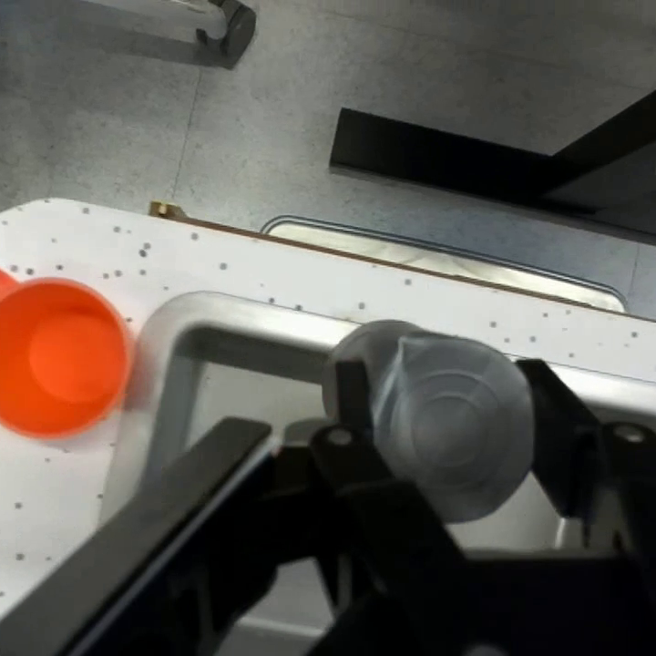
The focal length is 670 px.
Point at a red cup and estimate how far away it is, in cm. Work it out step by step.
Location: (50, 335)
Edges: (25, 435), (55, 278)
Apparent size = √((55 - 25)² + (435 - 278)²) = 160 px
Physical size ≈ 5.8 cm
Depth = focal length × physical size / apparent size = 670 × 5.8 / 160 = 24.3 cm
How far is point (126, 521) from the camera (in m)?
0.10
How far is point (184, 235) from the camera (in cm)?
27.9
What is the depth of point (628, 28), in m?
0.87
